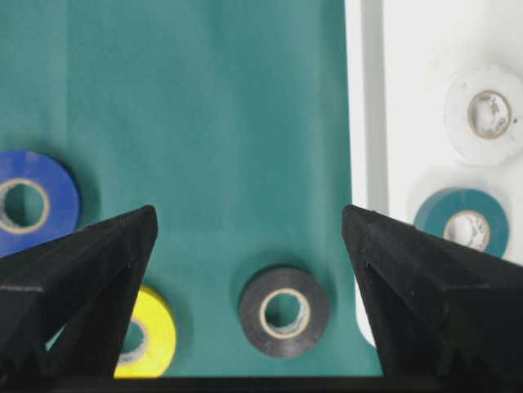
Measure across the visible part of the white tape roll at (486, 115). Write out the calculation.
Real size: about 7.3 cm
Edges: (483, 66), (483, 164)
Size in pixels = 164 - 66 = 98 px
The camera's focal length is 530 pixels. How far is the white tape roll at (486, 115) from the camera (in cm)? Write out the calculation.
Distance from the camera = focal length * real size / size in pixels = 530 * 7.3 / 98 = 39.5 cm
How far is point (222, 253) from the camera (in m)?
0.392
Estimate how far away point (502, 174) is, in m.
0.421
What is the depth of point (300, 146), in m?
0.395
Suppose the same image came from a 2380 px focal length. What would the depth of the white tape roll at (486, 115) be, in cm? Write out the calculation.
Distance from the camera = focal length * real size / size in pixels = 2380 * 7.3 / 98 = 177.3 cm
